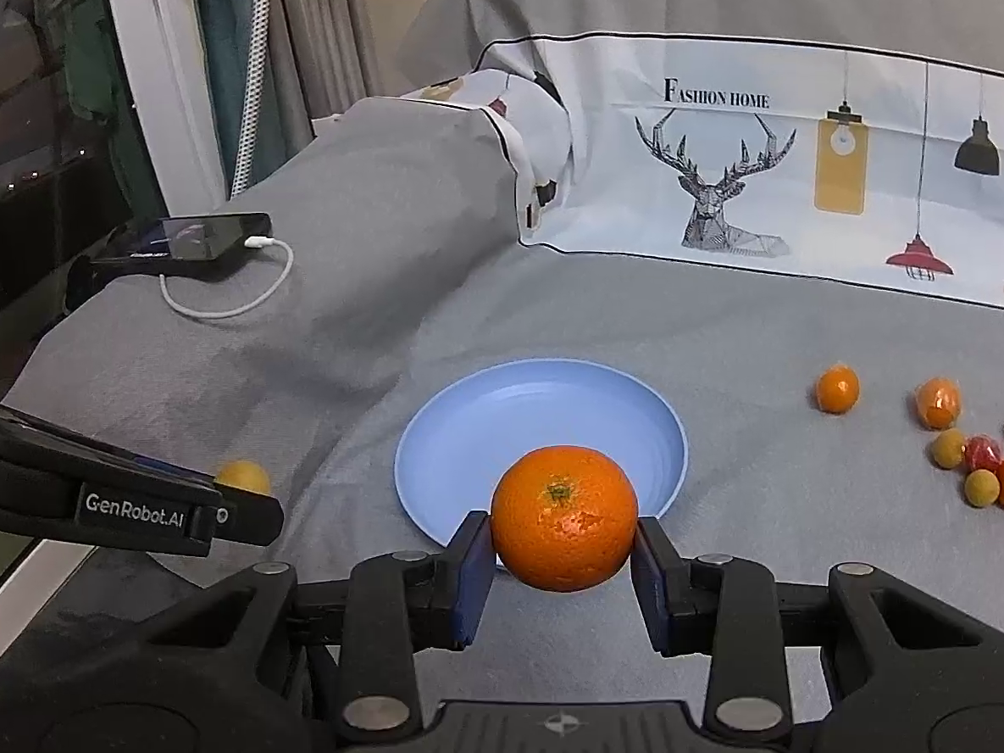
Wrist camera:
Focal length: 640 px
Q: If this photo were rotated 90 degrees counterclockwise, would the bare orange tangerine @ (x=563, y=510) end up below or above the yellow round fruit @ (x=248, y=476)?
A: Above.
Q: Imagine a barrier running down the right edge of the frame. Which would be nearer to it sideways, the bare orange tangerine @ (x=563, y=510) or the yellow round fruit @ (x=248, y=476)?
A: The bare orange tangerine.
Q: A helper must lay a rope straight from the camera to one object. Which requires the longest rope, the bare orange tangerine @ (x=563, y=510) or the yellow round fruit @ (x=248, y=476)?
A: The yellow round fruit.
